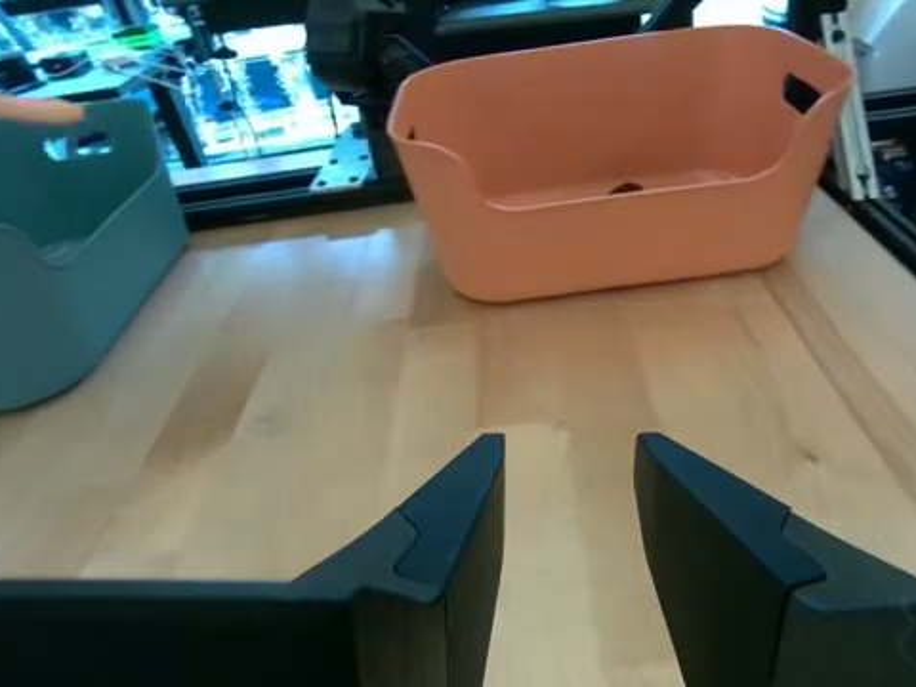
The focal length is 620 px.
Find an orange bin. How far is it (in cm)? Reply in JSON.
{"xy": [613, 159], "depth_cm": 51.6}
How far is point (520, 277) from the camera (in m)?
0.397
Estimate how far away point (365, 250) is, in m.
0.501
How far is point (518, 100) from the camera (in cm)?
48.1
